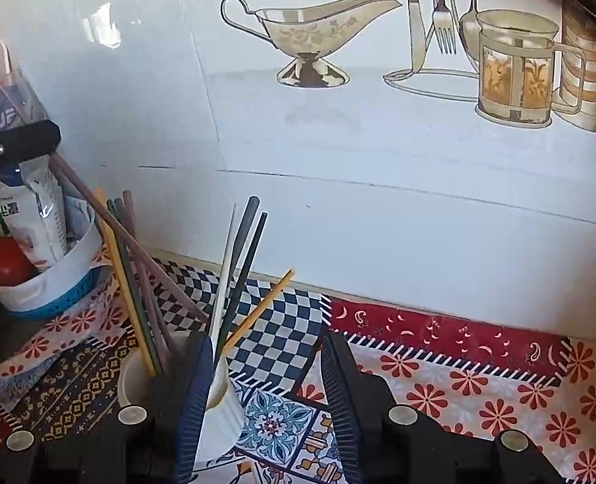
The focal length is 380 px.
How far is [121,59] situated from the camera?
314 millimetres

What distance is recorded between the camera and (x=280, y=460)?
290 millimetres

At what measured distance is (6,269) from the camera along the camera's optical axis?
381 millimetres

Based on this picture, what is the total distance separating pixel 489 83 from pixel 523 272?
6.22 inches

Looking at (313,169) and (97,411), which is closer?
(313,169)

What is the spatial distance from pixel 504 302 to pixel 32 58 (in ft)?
1.968

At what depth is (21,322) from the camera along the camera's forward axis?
0.411 metres

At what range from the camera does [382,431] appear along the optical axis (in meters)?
0.077

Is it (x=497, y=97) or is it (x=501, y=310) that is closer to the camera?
(x=497, y=97)

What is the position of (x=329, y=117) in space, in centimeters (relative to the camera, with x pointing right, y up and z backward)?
(2.5, 9.4, -27.6)

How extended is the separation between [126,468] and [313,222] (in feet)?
0.978

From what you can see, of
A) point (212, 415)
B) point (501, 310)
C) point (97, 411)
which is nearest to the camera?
point (212, 415)

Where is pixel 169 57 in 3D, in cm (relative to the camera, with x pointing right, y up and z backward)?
(-11.0, 16.5, -29.3)

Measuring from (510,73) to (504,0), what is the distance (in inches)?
1.89

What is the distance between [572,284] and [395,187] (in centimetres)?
17.9

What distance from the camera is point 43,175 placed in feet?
1.225

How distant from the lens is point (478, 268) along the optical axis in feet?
0.978

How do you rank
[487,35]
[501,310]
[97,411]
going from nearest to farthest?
[487,35] < [501,310] < [97,411]

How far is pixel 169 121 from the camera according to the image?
34.1 centimetres

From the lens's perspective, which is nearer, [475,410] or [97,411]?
[475,410]

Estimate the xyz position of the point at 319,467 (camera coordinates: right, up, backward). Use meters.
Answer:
(0.022, -0.191, -0.282)

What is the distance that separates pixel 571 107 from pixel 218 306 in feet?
0.868

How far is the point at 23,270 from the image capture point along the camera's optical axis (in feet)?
1.310
